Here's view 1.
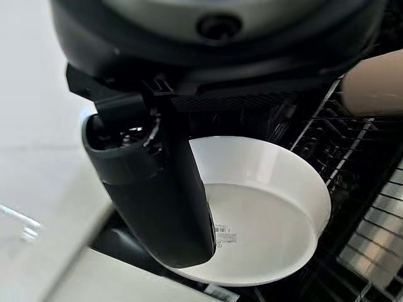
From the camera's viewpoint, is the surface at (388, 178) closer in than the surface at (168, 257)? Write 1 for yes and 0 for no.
0
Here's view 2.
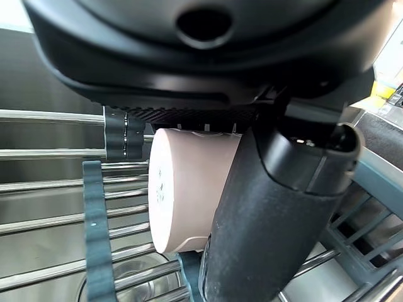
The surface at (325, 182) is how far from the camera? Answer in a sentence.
The depth is 5.4 centimetres.
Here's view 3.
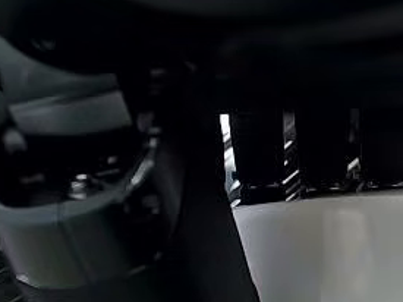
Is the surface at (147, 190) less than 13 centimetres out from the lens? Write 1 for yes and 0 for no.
1
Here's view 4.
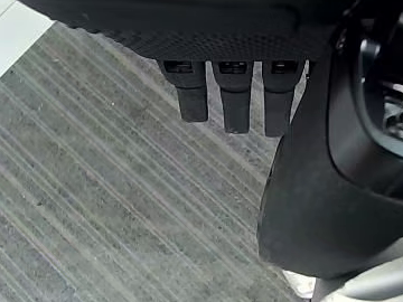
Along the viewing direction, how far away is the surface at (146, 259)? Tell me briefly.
Maybe 58.1 centimetres.
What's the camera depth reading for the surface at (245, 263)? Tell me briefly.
55.9 centimetres from the camera.
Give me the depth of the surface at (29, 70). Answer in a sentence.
The depth is 67.0 centimetres.
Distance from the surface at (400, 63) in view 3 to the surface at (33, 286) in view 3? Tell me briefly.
Estimated: 5.7 centimetres.
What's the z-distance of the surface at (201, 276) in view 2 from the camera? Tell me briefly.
8.6 centimetres or so.
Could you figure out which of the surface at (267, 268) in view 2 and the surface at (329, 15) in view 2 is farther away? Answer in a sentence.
That would be the surface at (267, 268) in view 2.
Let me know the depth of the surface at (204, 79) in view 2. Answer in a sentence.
The surface at (204, 79) in view 2 sits about 5.1 centimetres away.
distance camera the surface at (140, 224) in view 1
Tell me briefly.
7.3 centimetres or so.
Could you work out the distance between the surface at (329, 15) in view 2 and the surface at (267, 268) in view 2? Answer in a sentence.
It's about 7.5 centimetres.
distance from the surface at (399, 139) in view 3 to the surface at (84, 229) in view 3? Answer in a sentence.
It's about 8.5 centimetres.
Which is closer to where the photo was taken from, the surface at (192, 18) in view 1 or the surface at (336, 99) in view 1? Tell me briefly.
the surface at (192, 18) in view 1
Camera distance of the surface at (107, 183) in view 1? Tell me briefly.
6.1 centimetres or so.
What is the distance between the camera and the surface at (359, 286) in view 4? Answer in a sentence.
The depth is 9.1 centimetres.
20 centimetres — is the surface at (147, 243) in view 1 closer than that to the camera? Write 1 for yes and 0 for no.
1
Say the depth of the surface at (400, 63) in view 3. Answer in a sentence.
Its depth is about 5.7 centimetres.
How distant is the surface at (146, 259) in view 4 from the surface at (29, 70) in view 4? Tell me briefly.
~40.0 centimetres
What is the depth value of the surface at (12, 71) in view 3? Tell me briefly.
Approximately 6.2 centimetres.
